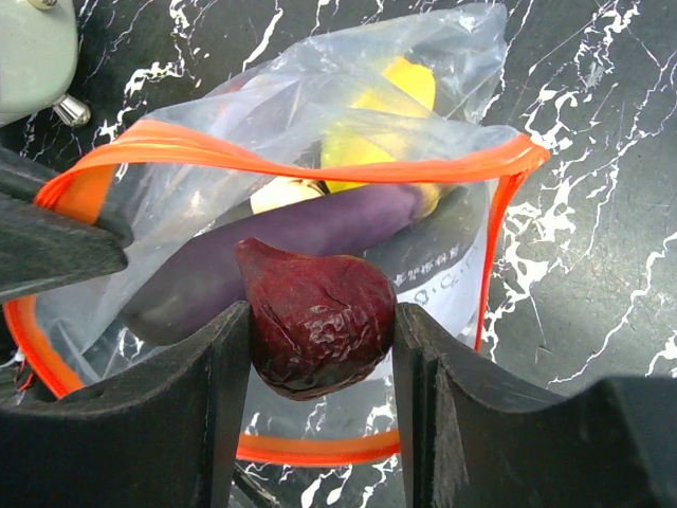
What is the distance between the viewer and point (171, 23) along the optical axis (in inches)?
15.60

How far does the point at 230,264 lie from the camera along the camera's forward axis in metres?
0.165

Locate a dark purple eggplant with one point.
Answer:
(291, 246)

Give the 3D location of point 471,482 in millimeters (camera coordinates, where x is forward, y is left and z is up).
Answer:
(61, -18, -31)

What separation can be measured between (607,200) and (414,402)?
23.2 centimetres

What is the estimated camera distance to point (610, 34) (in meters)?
0.275

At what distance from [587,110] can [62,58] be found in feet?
1.322

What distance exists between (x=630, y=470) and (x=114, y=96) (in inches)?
18.47

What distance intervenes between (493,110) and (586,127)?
0.057 meters

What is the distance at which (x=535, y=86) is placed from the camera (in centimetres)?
28.9

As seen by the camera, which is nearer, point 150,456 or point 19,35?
point 150,456

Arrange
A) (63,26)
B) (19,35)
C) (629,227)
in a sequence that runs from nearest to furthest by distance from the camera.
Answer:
(629,227)
(19,35)
(63,26)

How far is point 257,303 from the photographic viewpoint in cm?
13.7

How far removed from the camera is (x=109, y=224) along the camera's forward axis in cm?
11.0

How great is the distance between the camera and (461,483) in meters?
0.065

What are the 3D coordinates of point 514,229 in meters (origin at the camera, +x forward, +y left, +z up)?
(0.289, -0.112, 0.016)

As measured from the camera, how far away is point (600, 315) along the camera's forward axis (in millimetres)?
268
